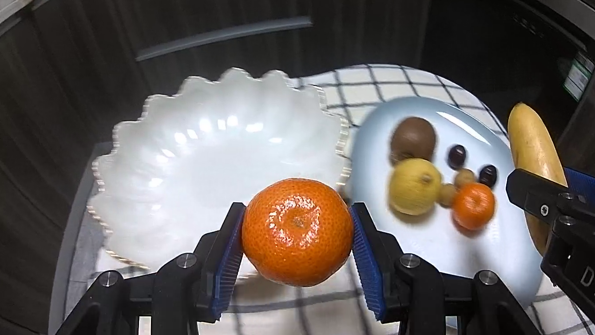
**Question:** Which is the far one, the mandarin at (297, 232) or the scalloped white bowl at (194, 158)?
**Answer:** The scalloped white bowl is further away.

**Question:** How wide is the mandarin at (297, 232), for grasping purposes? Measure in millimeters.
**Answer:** It's about 42 mm across.

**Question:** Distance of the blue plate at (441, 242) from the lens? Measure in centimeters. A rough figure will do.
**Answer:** About 24 cm.

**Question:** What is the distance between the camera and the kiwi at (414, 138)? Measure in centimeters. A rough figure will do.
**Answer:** 28 cm, roughly.

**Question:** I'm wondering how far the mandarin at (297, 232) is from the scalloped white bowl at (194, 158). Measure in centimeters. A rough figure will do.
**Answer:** It's about 29 cm.

